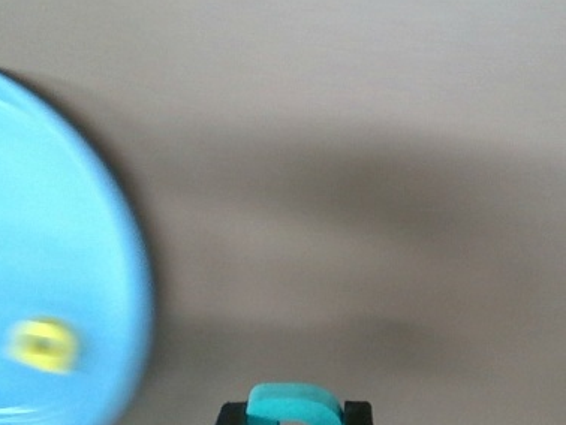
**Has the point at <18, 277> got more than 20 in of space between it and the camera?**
no

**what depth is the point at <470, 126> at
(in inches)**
around 9 in

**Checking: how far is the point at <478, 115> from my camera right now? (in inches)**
around 9 in

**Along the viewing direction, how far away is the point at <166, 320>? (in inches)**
around 11 in

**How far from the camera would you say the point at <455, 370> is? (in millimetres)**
around 257 mm

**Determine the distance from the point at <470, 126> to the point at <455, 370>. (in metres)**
around 0.11 m

